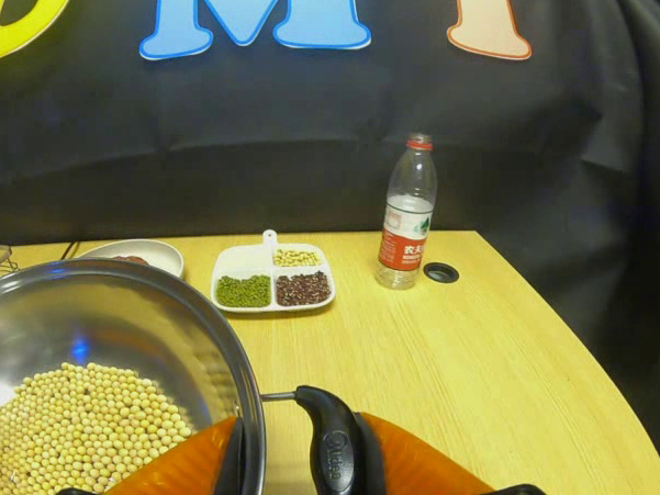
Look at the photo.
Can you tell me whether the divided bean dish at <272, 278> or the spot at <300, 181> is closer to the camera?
divided bean dish at <272, 278>

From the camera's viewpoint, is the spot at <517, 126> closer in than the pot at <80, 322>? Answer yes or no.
No.

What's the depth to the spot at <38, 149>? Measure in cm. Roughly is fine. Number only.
44

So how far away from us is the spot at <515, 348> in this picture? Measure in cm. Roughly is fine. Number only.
36

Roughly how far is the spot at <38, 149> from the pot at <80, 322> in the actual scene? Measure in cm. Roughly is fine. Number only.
49

